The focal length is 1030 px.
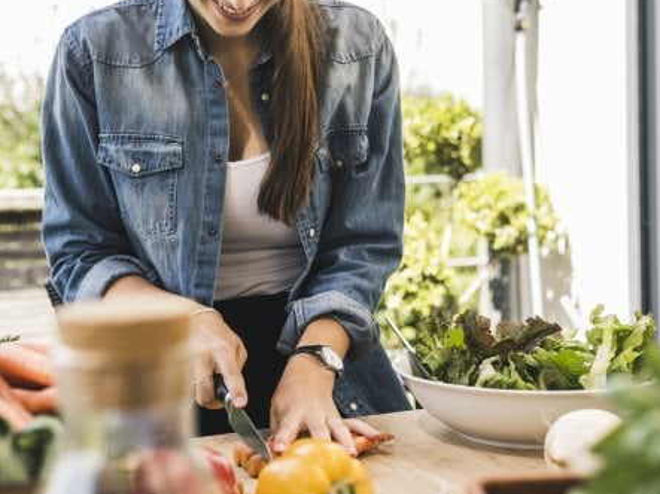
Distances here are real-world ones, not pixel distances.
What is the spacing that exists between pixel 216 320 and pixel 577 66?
9.00 ft

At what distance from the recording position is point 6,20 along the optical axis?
4344 millimetres

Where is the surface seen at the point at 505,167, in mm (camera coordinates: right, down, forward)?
(732, -332, 4263)

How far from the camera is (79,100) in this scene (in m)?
1.72

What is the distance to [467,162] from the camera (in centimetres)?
444

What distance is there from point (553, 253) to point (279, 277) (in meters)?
2.56

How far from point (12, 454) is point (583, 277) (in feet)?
11.5

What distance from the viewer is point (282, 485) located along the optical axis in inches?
38.3

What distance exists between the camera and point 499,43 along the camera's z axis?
4.23 metres

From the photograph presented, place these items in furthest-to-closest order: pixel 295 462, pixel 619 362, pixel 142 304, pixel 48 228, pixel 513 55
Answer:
pixel 513 55 → pixel 48 228 → pixel 619 362 → pixel 295 462 → pixel 142 304

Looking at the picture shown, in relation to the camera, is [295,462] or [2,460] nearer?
[2,460]

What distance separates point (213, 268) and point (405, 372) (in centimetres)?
49

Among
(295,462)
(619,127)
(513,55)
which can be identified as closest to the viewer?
(295,462)

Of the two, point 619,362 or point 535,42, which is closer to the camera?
point 619,362

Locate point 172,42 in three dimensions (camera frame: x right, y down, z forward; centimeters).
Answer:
(-27, -35, 175)

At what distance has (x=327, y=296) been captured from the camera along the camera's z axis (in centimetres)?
162

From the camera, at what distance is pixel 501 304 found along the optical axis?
445 cm

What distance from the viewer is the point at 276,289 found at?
1844 millimetres

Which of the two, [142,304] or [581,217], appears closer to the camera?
[142,304]

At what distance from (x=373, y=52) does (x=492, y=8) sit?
2.49m

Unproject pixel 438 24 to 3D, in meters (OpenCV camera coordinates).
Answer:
(0.50, -1.01, 4.64)

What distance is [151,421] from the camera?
561mm

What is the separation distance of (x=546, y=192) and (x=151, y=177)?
2.74 metres
